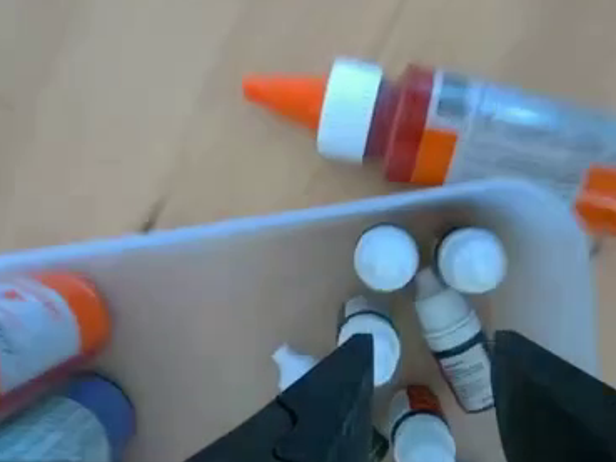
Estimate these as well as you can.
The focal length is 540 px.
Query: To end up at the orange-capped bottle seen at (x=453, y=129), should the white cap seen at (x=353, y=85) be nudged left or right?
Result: right
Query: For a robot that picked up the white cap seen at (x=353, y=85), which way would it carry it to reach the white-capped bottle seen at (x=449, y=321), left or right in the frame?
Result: right
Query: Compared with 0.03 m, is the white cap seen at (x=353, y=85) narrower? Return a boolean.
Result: true
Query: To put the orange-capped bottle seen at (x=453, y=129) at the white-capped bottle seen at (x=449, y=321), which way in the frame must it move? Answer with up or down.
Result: down
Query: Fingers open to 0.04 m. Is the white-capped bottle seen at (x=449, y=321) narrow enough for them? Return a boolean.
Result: true
